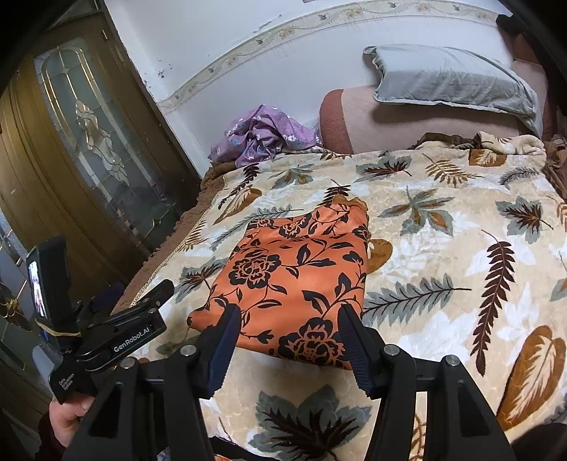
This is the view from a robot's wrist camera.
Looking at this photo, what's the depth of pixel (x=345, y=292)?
I'd estimate 244mm.
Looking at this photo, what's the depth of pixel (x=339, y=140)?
I'd estimate 627mm.
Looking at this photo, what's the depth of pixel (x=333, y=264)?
I'd estimate 277mm.
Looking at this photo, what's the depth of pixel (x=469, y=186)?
I'd estimate 331mm.
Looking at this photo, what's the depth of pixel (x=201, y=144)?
I'd estimate 1136mm.
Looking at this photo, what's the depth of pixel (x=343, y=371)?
I'd estimate 222mm.
